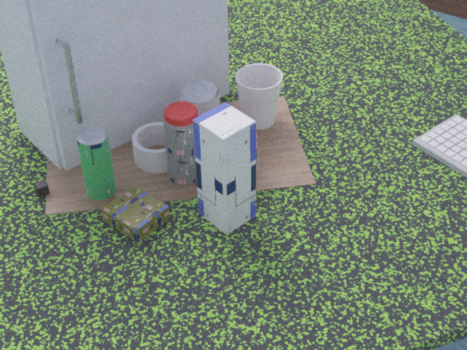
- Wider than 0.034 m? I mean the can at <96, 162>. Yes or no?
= yes
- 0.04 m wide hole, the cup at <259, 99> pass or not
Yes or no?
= no
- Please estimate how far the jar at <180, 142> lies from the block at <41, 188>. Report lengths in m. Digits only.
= 0.3
